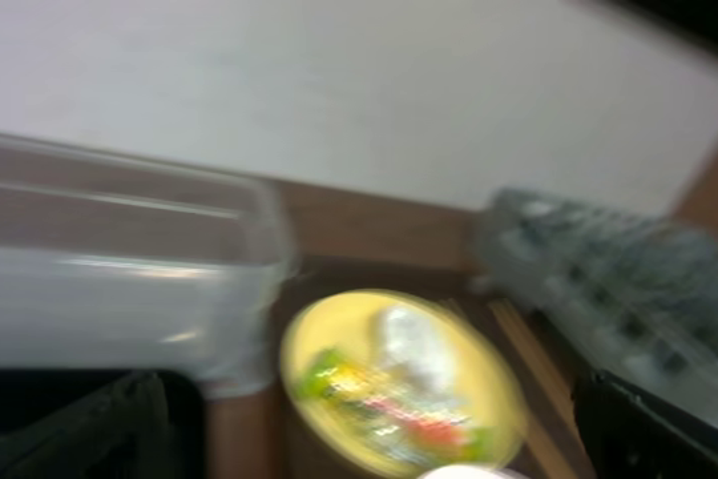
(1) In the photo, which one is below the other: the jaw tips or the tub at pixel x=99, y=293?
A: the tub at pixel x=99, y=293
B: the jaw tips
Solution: B: the jaw tips
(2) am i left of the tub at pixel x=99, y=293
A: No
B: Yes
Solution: A: No
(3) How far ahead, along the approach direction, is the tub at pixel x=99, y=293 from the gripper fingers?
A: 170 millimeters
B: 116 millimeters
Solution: B: 116 millimeters
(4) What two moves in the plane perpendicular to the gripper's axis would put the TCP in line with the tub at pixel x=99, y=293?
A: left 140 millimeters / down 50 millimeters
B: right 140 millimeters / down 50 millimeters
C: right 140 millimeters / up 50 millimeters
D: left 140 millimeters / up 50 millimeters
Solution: A: left 140 millimeters / down 50 millimeters
